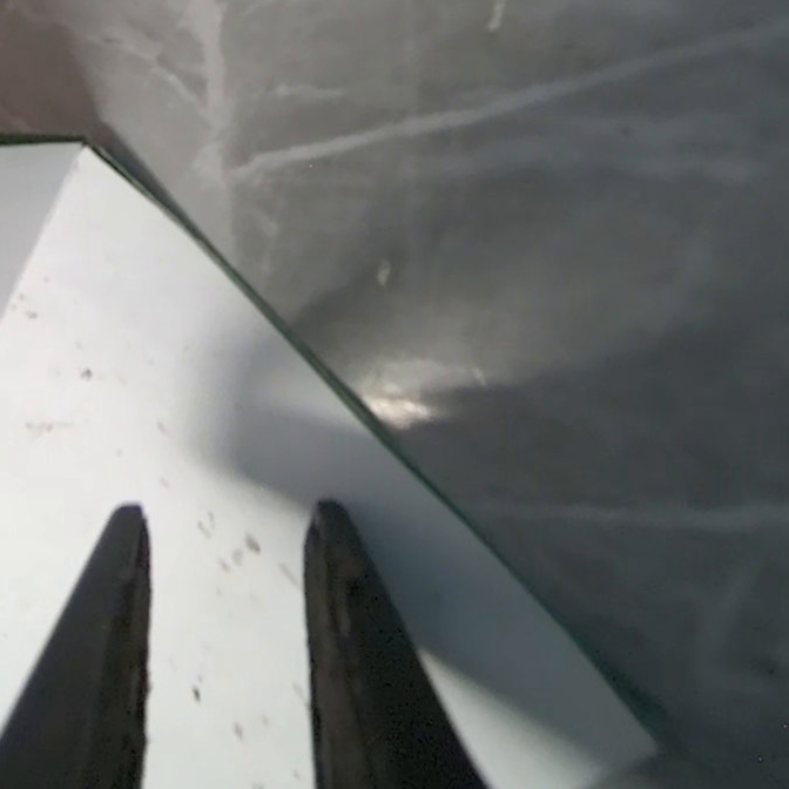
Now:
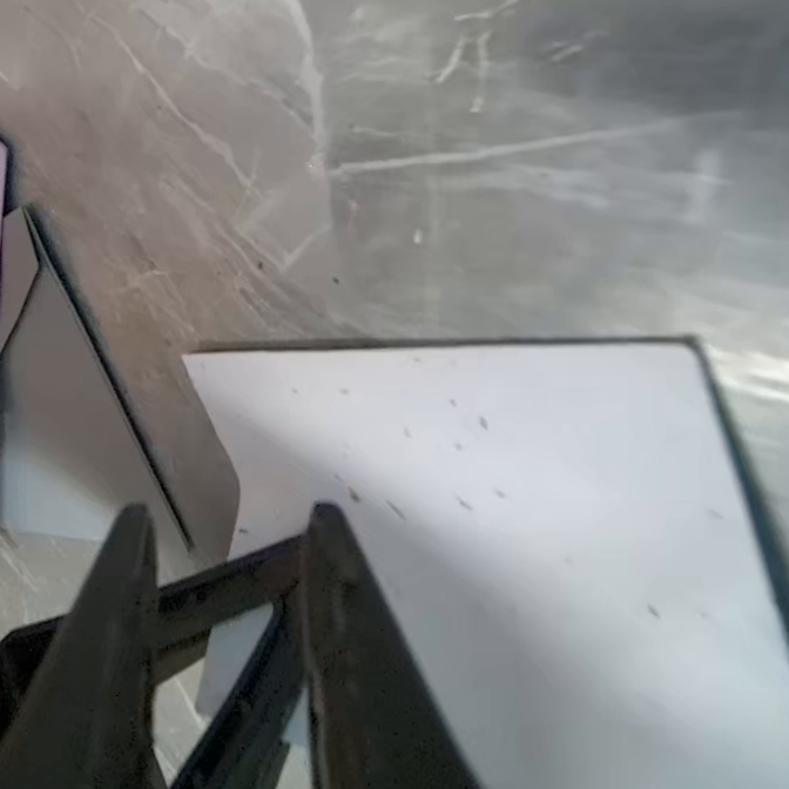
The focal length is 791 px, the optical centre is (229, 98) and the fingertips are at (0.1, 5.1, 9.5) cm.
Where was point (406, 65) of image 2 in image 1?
out of view
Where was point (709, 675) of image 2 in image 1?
out of view
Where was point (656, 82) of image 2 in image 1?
out of view
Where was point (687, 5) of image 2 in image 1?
out of view
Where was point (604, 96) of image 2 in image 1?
out of view
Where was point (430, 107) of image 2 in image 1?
[410, 32]
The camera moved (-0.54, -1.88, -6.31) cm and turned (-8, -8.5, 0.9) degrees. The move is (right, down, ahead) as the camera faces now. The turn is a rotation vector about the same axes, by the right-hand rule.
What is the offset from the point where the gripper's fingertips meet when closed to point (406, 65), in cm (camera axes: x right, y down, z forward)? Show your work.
In image 1: out of view, so can't triangulate
Depth by eye ~ 13.9 cm
Right of the camera = (x - centre x) * depth / focal length = (406 - 229) * 13.9 / 791 = 3.1 cm
Down from the camera = (y - centre y) * depth / focal length = (65 - 98) * 13.9 / 791 = -0.6 cm
Offset = (right, down, depth) - fingertips = (3.1, -0.6, 13.9) - (0.1, 5.1, 9.5) = (3.0, -5.7, 4.4) cm
Would closing now pinch that exact spot? no
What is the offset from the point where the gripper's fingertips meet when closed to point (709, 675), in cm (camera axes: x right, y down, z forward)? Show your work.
In image 1: out of view, so can't triangulate
Depth by eye ~ 13.3 cm
Right of the camera ~ 8.1 cm
Down from the camera ~ 9.1 cm
Offset = (right, down, depth) - fingertips = (8.1, 9.1, 13.3) - (0.1, 5.1, 9.5) = (8.0, 4.0, 3.8) cm
Would closing now pinch that exact spot? no
